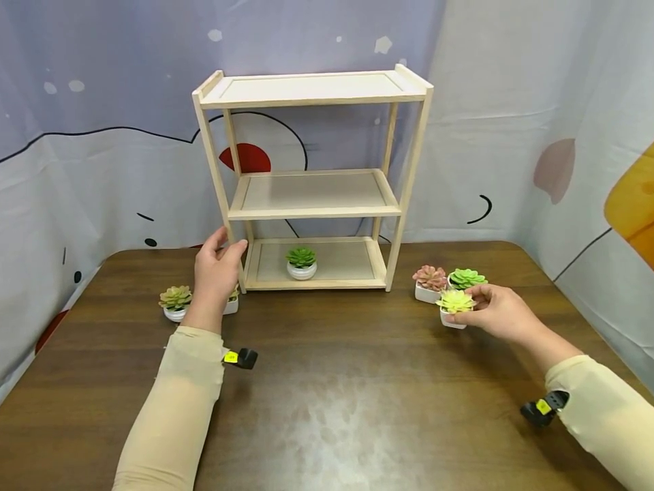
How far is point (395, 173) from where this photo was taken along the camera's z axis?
0.681 meters

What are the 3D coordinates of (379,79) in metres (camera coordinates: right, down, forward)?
(0.079, -0.281, 0.520)

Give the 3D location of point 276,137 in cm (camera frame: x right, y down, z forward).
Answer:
(-9.8, -23.0, 63.5)

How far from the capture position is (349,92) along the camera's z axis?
18.36 inches

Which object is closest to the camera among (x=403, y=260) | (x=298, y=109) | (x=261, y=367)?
(x=261, y=367)

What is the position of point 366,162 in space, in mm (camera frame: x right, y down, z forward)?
(81, -188, 701)

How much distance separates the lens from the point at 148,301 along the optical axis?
66.2 centimetres

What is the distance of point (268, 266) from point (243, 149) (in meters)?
0.274

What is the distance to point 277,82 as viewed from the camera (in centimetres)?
52.2

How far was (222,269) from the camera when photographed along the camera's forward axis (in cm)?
46.2

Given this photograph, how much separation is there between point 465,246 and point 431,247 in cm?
8.5

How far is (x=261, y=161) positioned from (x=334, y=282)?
30.9cm

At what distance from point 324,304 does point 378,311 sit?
0.347ft

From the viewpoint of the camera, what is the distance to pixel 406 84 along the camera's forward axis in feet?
1.554

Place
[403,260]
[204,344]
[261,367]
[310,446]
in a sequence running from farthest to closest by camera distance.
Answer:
[403,260] > [261,367] > [310,446] > [204,344]

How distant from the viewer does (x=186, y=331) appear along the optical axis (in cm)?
42.4

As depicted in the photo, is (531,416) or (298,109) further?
(298,109)

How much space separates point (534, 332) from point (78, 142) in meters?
0.831

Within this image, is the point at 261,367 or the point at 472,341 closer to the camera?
the point at 261,367

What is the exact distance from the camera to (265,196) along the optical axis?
1.989 feet

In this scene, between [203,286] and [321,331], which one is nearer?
[203,286]

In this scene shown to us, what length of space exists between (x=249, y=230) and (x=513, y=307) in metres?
0.541

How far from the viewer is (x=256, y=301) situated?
0.668 m
